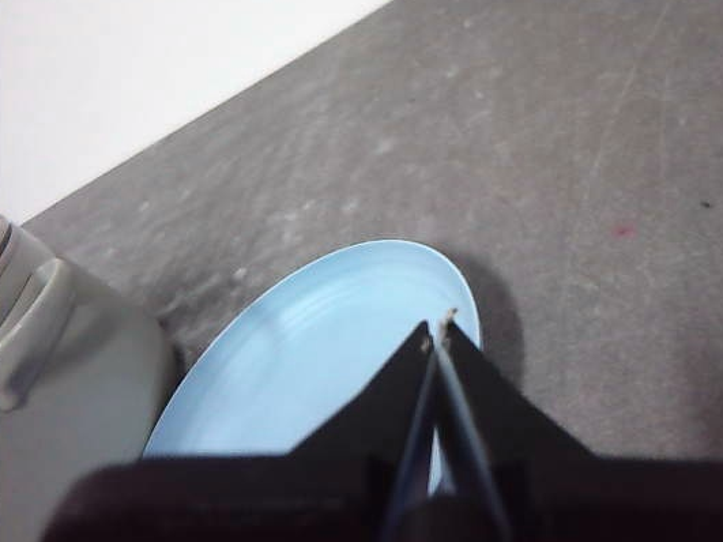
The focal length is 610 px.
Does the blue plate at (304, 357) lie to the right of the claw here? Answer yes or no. no
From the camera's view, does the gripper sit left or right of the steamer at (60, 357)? right
